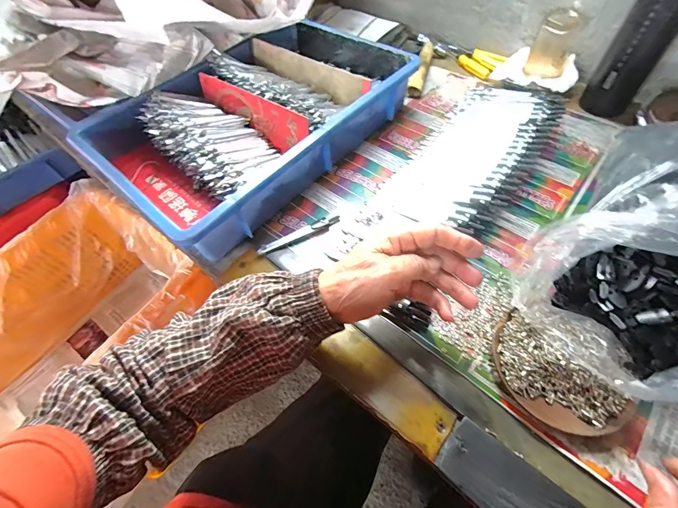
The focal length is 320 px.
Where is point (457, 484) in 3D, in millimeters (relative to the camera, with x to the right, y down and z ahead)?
(94, 183, 252)

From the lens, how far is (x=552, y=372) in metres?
0.276

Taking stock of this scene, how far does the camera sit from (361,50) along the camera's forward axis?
51.1 cm

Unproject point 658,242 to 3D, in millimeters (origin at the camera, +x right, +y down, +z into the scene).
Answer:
(240, -9, 237)

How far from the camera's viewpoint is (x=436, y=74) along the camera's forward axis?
58.0 cm

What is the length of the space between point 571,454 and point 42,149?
3.276ft

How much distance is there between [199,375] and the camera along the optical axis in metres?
0.255

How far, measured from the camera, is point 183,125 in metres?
0.426

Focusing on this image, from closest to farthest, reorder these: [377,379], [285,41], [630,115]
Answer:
[377,379] → [630,115] → [285,41]

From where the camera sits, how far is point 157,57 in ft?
1.521

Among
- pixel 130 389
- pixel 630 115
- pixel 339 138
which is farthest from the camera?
pixel 630 115

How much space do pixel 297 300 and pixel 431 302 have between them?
11.7 centimetres

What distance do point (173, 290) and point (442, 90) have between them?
571 millimetres

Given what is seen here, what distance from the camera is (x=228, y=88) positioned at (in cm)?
46.9

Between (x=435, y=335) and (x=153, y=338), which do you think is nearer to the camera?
(x=153, y=338)

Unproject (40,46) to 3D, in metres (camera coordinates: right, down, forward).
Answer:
(-0.373, -0.260, 0.395)

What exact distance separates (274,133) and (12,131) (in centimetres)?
65.1

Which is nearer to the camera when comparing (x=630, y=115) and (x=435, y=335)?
(x=435, y=335)

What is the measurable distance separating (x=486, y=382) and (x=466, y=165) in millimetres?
262

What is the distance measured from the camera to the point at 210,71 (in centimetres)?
49.4

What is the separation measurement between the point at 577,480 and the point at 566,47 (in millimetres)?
593

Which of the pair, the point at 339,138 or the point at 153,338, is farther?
the point at 339,138

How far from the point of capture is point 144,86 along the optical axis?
1.511 ft
